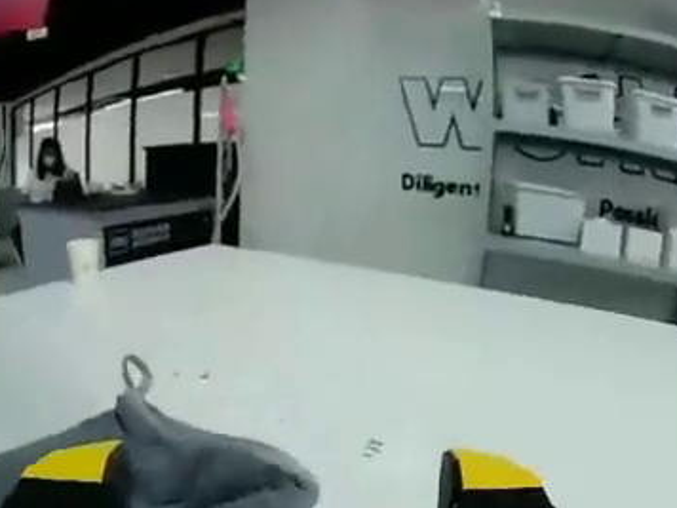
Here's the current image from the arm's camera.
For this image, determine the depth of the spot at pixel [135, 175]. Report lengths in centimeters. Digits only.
409.9
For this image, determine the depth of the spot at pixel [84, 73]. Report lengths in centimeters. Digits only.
424.7
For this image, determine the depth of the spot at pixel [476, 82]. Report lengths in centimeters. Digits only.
227.4
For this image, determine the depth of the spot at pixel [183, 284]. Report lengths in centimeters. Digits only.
74.1
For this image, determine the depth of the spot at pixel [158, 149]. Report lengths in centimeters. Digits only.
356.7
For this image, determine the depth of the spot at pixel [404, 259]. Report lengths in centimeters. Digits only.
264.8
